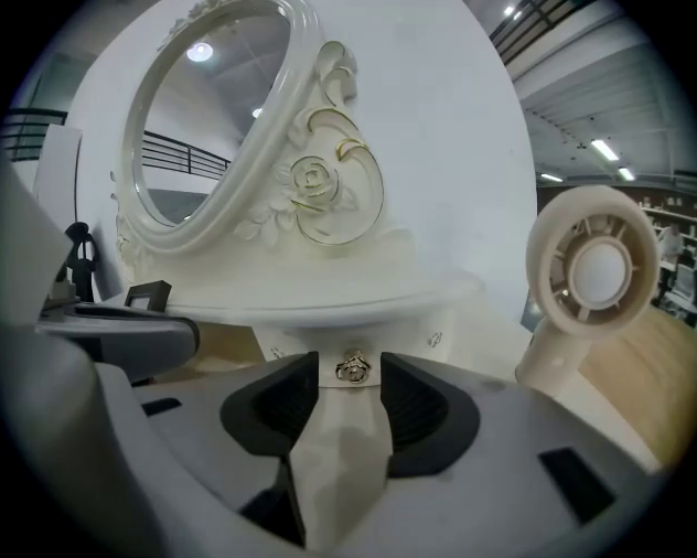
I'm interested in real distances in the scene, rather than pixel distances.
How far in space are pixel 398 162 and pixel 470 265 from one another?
0.641ft

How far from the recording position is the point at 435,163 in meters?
0.185

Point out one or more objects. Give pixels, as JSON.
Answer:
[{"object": "little gold knob", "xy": [352, 368]}]

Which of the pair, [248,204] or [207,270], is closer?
[248,204]

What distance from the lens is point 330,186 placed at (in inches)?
7.03

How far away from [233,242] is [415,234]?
26.2 cm

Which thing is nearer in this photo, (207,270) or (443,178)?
(443,178)

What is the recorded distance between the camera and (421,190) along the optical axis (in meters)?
0.196

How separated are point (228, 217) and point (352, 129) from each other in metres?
0.201

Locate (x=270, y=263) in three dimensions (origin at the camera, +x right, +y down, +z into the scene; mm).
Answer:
(-111, -22, 223)

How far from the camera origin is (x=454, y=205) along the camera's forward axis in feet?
0.677

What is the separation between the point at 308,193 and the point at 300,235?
0.054 metres

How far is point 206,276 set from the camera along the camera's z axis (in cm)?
23.4

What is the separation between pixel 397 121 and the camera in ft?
0.537

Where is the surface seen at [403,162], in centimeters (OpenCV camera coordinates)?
(7.1, -15.1, 18.3)

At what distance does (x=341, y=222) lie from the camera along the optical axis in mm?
199

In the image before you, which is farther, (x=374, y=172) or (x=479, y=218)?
(x=479, y=218)

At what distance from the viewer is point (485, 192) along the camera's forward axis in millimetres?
203
